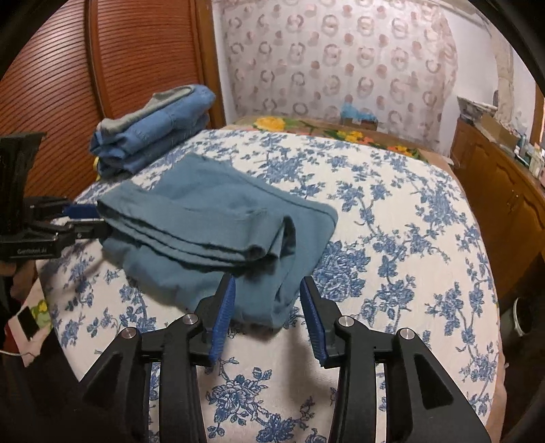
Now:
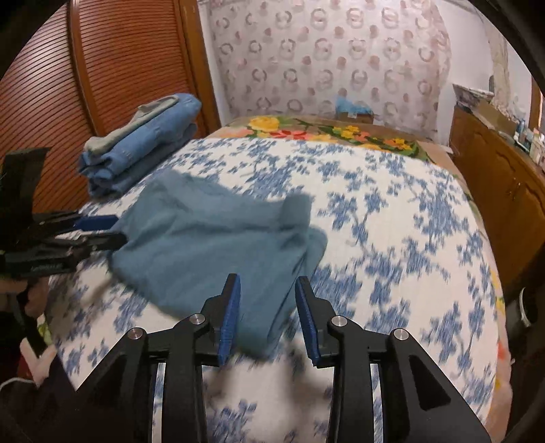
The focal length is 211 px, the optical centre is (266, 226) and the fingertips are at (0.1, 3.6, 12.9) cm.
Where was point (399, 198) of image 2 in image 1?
[402, 190]
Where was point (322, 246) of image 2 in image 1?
[333, 223]
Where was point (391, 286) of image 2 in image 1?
[397, 262]
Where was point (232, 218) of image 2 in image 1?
[246, 199]
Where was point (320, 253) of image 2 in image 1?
[331, 229]
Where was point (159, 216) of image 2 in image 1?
[171, 196]
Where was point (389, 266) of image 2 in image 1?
[394, 245]
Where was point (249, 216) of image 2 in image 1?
[263, 197]
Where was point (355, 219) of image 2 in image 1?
[362, 204]
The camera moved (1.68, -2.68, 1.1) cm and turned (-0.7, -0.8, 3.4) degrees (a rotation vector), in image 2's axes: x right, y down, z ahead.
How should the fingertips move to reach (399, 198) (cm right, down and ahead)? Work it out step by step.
Match in image 1: (402, 190)
Lens distortion: too large to triangulate
Depth by eye ≈ 21.9 cm
Right of the camera ≈ 16.2 cm
Down from the camera ≈ -3.4 cm
Offset = (right, down, depth) - fingertips = (16.2, -3.4, 21.9) - (0.1, 3.6, 12.9) = (16.1, -7.0, 9.0) cm
Is that point where the fingertips would close? no
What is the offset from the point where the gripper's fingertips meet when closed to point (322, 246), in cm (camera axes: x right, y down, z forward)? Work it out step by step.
Match in image 1: (333, 223)
Lens distortion: small
Without the rotation = (333, 223) rotated by (0.7, 0.8, -3.4) degrees = (336, 216)
Shift in y = 216 - 246 = -30 px
Pixels from centre = 216 - 226 = -10 px
Depth = (focal length · move down - pixels from centre · move ahead) / shift = (211 · (-2.68) - (-10) · 1.1) / (-30) = (-565.48 - (-11)) / (-30) = -554.48 / (-30) = 18.5 cm
Right of the camera ≈ 5.1 cm
Down from the camera ≈ 1.8 cm
Offset = (right, down, depth) - fingertips = (5.1, 1.8, 18.5) - (0.1, 3.6, 12.9) = (5.0, -1.8, 5.6) cm
Is that point where the fingertips would close? no
